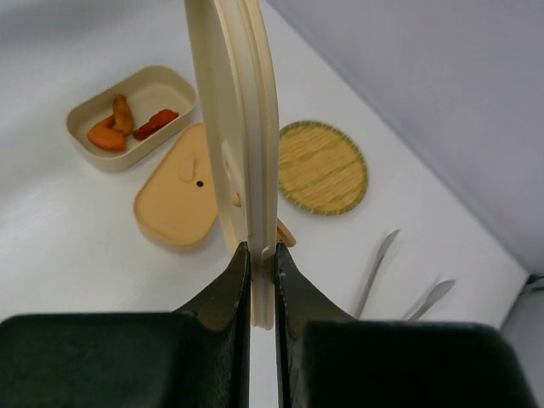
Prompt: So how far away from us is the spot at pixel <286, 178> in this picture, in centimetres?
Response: 53.2 centimetres.

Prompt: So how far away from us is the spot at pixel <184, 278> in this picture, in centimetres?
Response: 44.6 centimetres.

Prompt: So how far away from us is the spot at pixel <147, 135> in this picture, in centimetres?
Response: 49.3 centimetres.

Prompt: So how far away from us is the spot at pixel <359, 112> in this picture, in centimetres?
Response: 65.2 centimetres.

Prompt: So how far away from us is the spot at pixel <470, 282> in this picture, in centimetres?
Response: 56.8 centimetres.

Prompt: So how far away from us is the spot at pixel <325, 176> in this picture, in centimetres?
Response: 56.2 centimetres.

